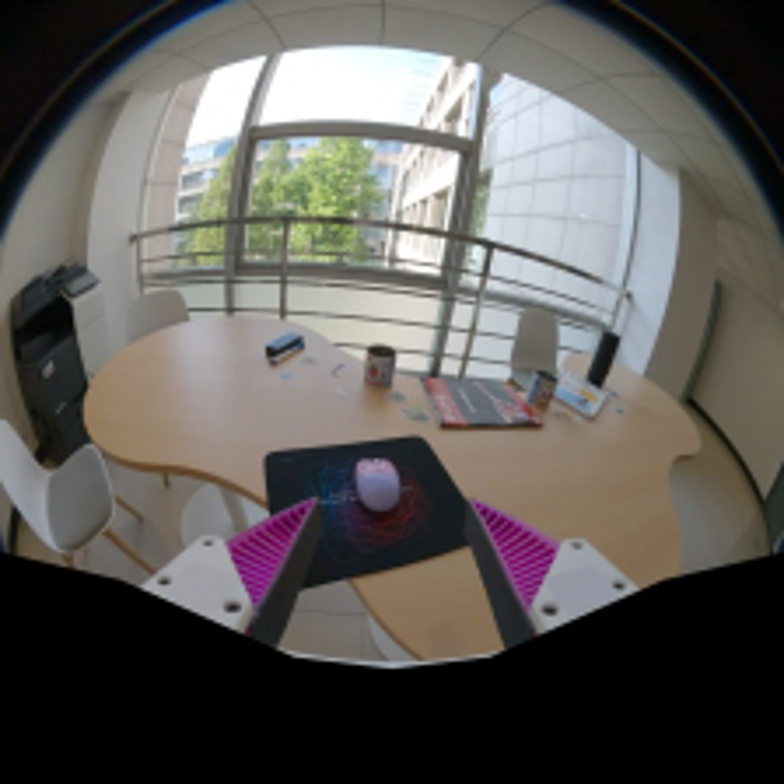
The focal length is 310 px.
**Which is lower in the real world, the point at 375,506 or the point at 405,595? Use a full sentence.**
The one that's lower is the point at 405,595.

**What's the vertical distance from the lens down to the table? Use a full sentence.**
The lens's height over the table is 372 mm.

